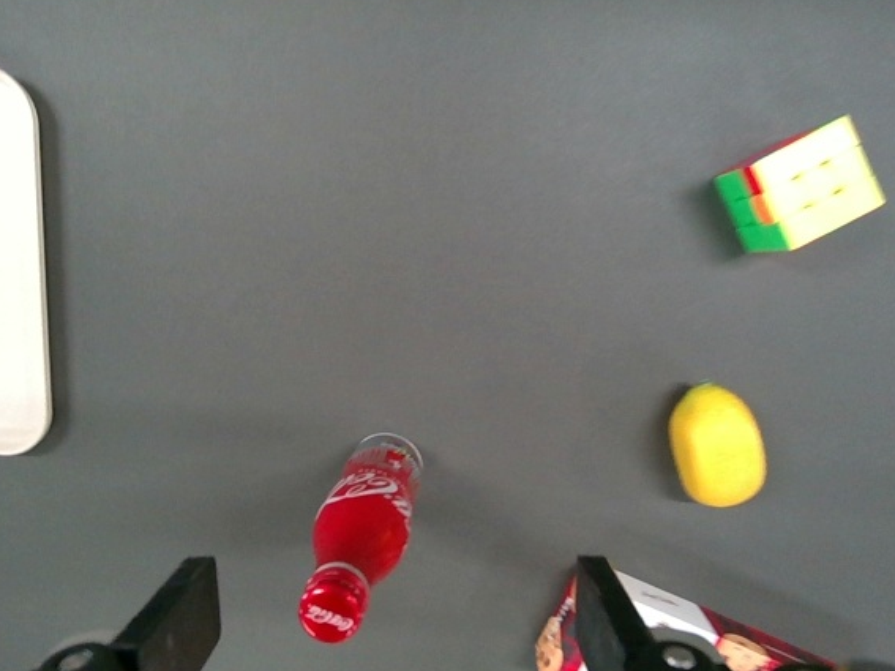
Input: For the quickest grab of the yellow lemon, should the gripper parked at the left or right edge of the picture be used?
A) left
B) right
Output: B
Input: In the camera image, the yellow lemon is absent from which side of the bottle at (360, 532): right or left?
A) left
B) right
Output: A
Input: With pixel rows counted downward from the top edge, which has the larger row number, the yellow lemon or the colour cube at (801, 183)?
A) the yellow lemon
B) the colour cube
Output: A
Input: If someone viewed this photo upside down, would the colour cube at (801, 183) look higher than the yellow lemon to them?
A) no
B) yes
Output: A
